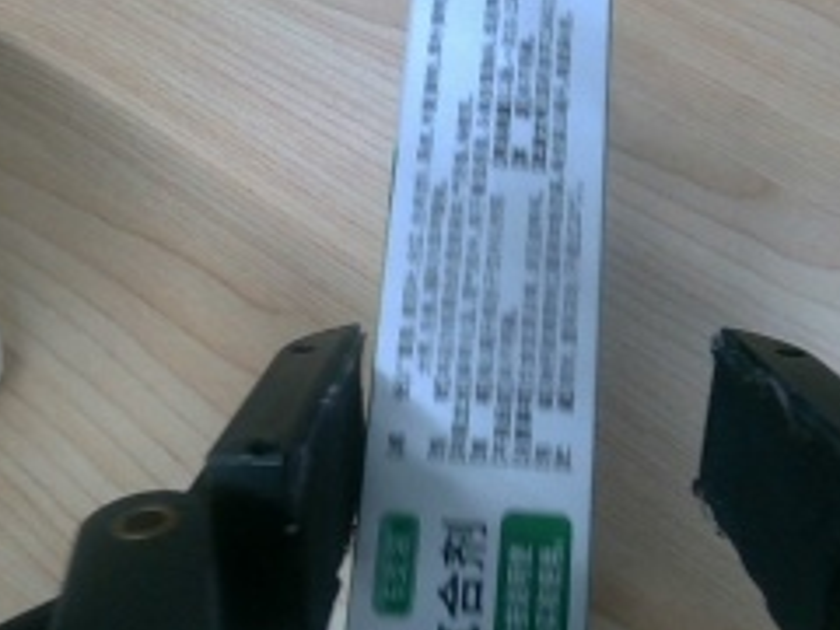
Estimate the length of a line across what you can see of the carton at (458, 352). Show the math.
True size ≈ 2.8 cm
Edges: (366, 349), (597, 358)
Size in the image = √((597 − 366)² + (358 − 349)²) = 231 px
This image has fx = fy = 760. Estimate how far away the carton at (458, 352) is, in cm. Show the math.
Distance = focal length × true size / size in the image = 760 × 2.8 / 231 = 9.2 cm
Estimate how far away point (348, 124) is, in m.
0.202
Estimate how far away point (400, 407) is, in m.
0.091
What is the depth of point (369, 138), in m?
0.200
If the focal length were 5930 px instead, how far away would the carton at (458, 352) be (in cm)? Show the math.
Distance = focal length × true size / size in the image = 5930 × 2.8 / 231 = 71.9 cm
